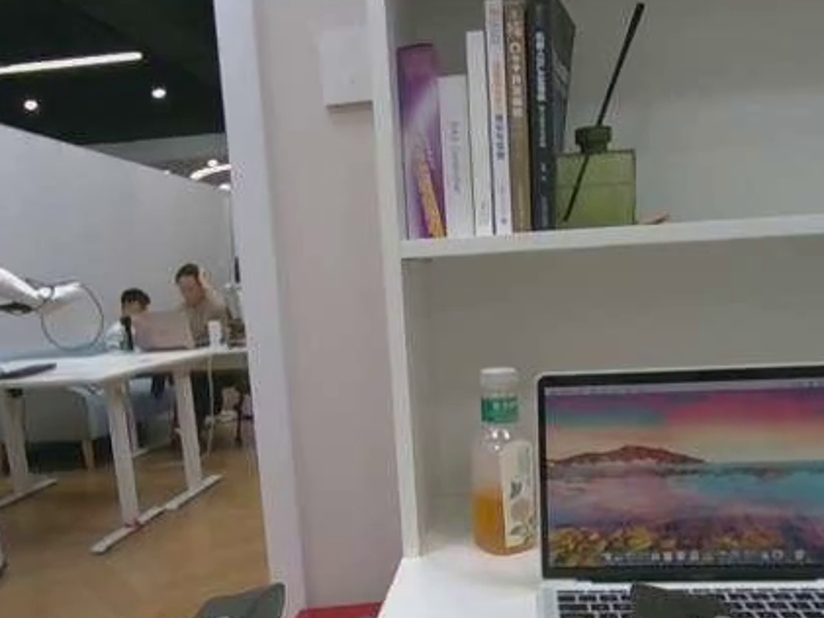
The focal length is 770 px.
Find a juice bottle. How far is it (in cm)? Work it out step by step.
Location: (502, 452)
Edge pixels: (503, 368), (503, 554)
Size in the image = 554 - 368 = 186 px
Actual size ~ 20.4 cm
Distance = focal length * actual size / size in the image = 770 * 20.4 / 186 = 84.5 cm
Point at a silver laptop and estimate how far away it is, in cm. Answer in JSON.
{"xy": [723, 482], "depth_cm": 69.8}
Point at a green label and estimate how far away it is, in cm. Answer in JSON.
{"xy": [498, 407], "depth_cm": 83.3}
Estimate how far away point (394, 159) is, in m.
0.783
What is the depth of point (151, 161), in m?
6.062
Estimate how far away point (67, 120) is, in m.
5.690
